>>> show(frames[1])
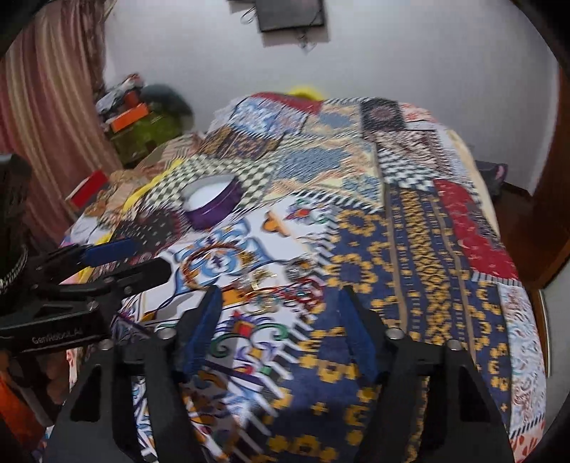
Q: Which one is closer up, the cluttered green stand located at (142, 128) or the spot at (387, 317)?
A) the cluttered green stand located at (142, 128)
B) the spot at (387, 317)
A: B
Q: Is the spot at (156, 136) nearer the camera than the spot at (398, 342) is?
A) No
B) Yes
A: A
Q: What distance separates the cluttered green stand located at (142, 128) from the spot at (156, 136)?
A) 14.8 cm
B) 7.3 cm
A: A
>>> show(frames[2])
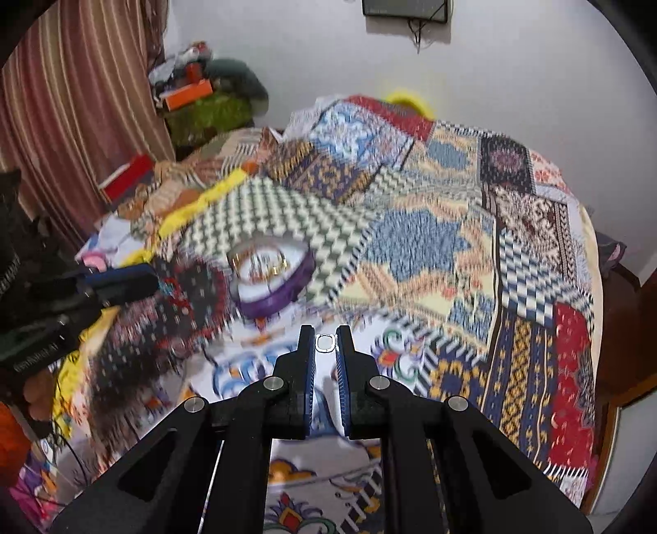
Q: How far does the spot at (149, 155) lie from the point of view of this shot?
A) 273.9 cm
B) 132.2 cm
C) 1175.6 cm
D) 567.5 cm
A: B
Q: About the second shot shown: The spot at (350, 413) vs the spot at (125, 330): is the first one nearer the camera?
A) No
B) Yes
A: B
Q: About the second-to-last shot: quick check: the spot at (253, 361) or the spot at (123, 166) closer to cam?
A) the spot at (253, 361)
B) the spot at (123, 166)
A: A
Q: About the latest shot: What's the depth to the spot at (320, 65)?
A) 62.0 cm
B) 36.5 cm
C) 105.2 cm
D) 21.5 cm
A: C
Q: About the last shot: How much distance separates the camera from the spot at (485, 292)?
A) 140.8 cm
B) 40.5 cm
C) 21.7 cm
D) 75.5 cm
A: C
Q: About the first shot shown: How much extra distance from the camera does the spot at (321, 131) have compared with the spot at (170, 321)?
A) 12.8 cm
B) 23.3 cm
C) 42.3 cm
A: C
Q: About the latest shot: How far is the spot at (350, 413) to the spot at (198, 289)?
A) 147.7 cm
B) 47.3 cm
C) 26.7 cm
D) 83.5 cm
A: C
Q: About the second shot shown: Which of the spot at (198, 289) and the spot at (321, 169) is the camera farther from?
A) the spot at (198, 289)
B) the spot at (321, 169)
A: B
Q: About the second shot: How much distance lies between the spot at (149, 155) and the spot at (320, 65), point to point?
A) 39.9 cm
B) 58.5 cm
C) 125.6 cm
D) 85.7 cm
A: C
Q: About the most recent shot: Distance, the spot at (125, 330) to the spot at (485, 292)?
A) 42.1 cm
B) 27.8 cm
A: A
